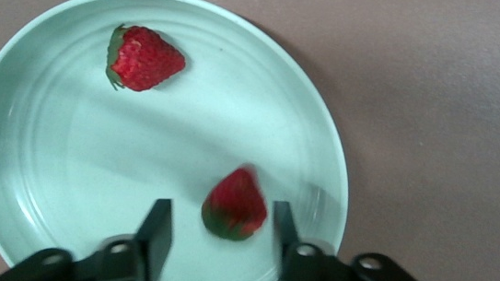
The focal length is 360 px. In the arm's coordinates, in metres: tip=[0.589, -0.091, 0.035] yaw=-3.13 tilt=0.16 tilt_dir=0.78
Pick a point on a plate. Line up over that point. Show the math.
Plate: at (48, 150)
Spot straight below the gripper: (226, 216)
Offset right in the image: about -0.105 m
Offset up in the image: about 0.026 m
Image right, in the arm's axes = (cos(yaw), sin(yaw)) = (cos(-3.13), sin(-3.13)) = (-1.000, -0.012)
Image up, in the arm's axes = (-sin(yaw), cos(yaw)) = (0.012, -1.000)
Move = offset right * image right + offset up * image up = -0.105 * (-1.000, -0.012) + 0.026 * (0.012, -1.000) = (0.105, -0.025) m
Goal = tip + move = (0.589, -0.091) + (0.105, -0.025) = (0.694, -0.116) m
Length of the move = sqrt(0.105^2 + (-0.025)^2) = 0.108 m
Lined up before the move (within 0.02 m)? 0.108 >= 0.02, so no
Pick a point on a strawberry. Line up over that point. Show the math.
Strawberry: at (235, 205)
Spot straight below the gripper: (226, 216)
Offset right in the image: about 0.005 m
Offset up in the image: about 0.006 m
Image right, in the arm's axes = (cos(yaw), sin(yaw)) = (cos(-3.13), sin(-3.13)) = (-1.000, -0.012)
Image up, in the arm's axes = (-sin(yaw), cos(yaw)) = (0.012, -1.000)
Move = offset right * image right + offset up * image up = 0.005 * (-1.000, -0.012) + 0.006 * (0.012, -1.000) = (-0.005, -0.006) m
Goal = tip + move = (0.589, -0.091) + (-0.005, -0.006) = (0.584, -0.097) m
Length of the move = sqrt((-0.005)^2 + (-0.006)^2) = 0.008 m
Lined up before the move (within 0.02 m)? 0.008 < 0.02, so yes
